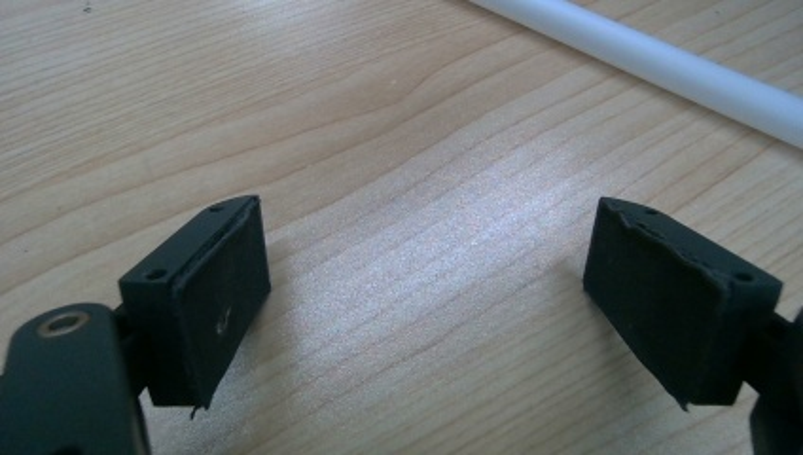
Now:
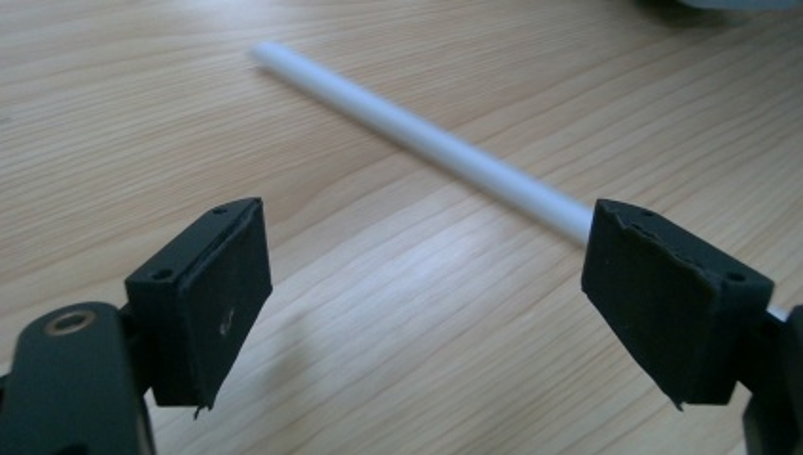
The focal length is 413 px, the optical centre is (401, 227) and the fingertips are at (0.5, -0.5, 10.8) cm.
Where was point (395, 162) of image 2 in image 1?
[517, 43]
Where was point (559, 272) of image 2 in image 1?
[721, 164]
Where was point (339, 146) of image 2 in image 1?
[449, 29]
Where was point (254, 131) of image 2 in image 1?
[351, 15]
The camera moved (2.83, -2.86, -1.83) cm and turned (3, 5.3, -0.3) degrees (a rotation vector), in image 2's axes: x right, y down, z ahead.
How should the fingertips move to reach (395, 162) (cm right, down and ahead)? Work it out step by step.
Match in image 1: (517, 43)
Lens distortion: small
Without the rotation = (517, 43) rotated by (-3, -5.3, 0.3) degrees = (476, 72)
Shift in y = 72 − 162 = -90 px
Pixels from centre = 72 − 227 = -155 px
Depth = (focal length × move down − pixels from centre × move ahead) ÷ shift = (413 × (-2.86) − (-155) × (-1.83)) ÷ (-90) = (-1181.18 − 283.65) ÷ (-90) = -1464.83 ÷ (-90) = 16.3 cm
Right of the camera = (x − centre x) × depth ÷ focal length = (395 − 401) × 16.3 ÷ 413 = -0.2 cm
Down from the camera = (y − centre y) × depth ÷ focal length = (162 − 227) × 16.3 ÷ 413 = -2.6 cm
Offset = (right, down, depth) − fingertips = (-0.2, -2.6, 16.3) − (0.5, -0.5, 10.8) = (-0.7, -2.1, 5.5) cm
Between the fingers? no
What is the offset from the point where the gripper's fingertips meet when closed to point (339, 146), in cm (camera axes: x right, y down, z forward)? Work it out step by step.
Match in image 1: (449, 29)
Lens distortion: small
Without the rotation = (449, 29) rotated by (-3, -5.3, 0.3) degrees = (411, 56)
Shift in y = 56 − 146 = -90 px
Pixels from centre = 56 − 227 = -171 px
Depth = (focal length × move down − pixels from centre × move ahead) ÷ shift = (413 × (-2.86) − (-171) × (-1.83)) ÷ (-90) = (-1181.18 − 312.93) ÷ (-90) = -1494.11 ÷ (-90) = 16.6 cm
Right of the camera = (x − centre x) × depth ÷ focal length = (339 − 401) × 16.6 ÷ 413 = -2.5 cm
Down from the camera = (y − centre y) × depth ÷ focal length = (146 − 227) × 16.6 ÷ 413 = -3.3 cm
Offset = (right, down, depth) − fingertips = (-2.5, -3.3, 16.6) − (0.5, -0.5, 10.8) = (-3.0, -2.8, 5.8) cm
Between the fingers? no
